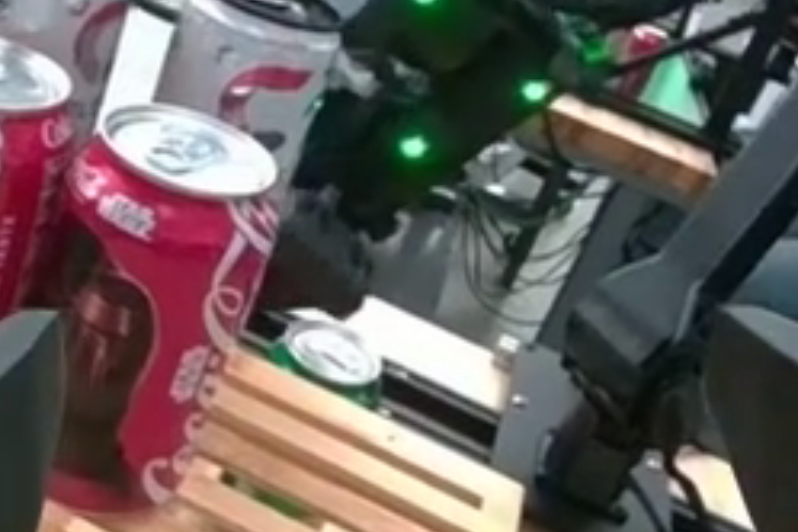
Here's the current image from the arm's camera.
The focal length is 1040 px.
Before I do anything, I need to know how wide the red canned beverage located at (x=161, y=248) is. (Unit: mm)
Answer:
60 mm
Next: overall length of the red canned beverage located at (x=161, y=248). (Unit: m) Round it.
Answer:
0.13 m
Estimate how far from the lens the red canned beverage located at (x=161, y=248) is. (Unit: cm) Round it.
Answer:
28 cm
